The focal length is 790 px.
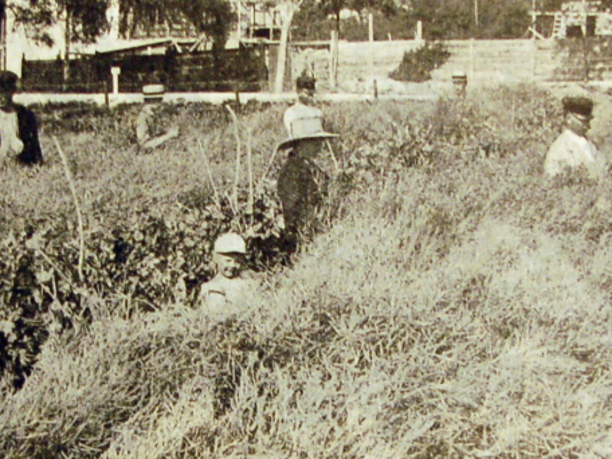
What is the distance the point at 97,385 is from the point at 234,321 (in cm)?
77

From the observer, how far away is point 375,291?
13.3ft

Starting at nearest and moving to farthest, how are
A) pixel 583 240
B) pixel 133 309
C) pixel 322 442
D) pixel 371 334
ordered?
1. pixel 322 442
2. pixel 371 334
3. pixel 133 309
4. pixel 583 240

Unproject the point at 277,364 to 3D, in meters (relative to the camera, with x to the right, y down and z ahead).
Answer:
(-0.13, 0.63, 3.65)

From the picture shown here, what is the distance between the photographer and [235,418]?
3.29 meters

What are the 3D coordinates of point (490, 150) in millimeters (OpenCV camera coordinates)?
(2169, -923, 9320)

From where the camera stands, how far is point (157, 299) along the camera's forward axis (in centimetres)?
468

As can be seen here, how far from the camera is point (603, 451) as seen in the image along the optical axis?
11.0 feet

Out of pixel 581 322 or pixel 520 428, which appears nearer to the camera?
pixel 520 428

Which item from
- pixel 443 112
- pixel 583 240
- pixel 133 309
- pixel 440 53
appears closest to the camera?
pixel 133 309

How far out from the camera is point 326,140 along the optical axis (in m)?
6.83

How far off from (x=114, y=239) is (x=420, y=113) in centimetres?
846

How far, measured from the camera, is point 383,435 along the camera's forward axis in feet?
10.7

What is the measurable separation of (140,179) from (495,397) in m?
4.81

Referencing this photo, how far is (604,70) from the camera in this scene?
31937 mm

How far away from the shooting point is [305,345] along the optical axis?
3.75 meters

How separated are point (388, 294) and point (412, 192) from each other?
93.2 inches

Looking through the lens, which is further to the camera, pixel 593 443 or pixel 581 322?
pixel 581 322

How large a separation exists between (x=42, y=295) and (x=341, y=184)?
324 centimetres

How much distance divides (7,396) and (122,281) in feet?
4.81

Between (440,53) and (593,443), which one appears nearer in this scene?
(593,443)

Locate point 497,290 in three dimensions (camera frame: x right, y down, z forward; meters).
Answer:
(1.06, 0.34, 4.39)

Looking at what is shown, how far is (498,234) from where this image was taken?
5581mm
